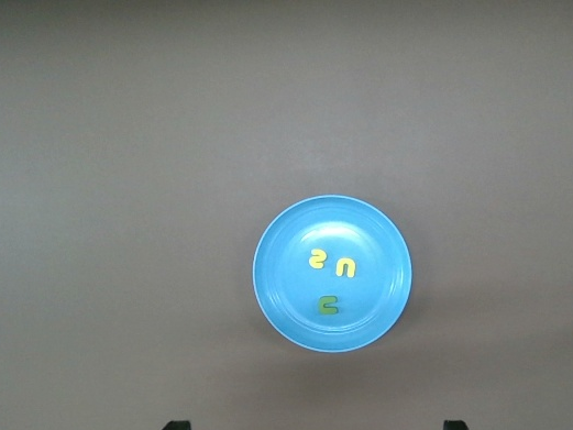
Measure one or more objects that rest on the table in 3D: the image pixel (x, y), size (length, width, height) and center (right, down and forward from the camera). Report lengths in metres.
1. blue plate: [332, 274]; [0.192, 0.192, 0.021]; [0.058, 0.075, 0.537] m

